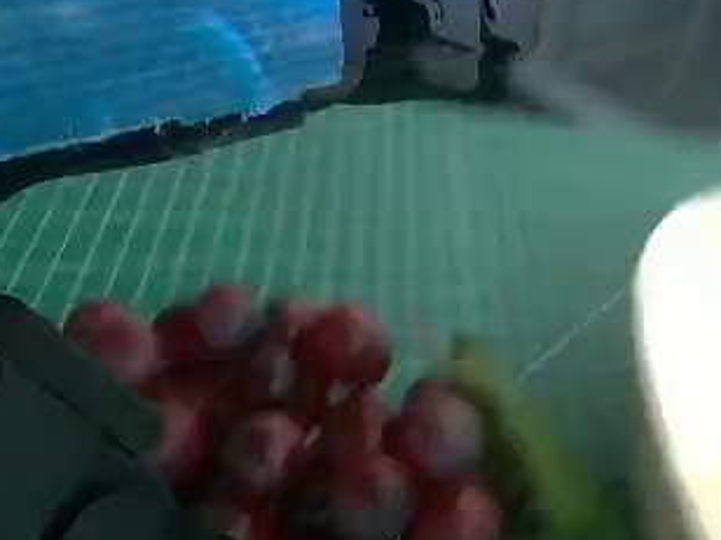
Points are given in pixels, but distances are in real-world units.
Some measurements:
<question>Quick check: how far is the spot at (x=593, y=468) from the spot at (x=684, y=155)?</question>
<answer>23 centimeters</answer>
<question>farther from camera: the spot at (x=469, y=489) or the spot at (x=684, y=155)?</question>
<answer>The spot at (x=684, y=155)</answer>
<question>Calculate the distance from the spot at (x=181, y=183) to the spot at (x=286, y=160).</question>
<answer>5 centimeters</answer>
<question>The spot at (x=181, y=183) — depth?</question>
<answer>36 centimeters</answer>
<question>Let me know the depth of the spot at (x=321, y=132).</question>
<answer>41 centimeters</answer>
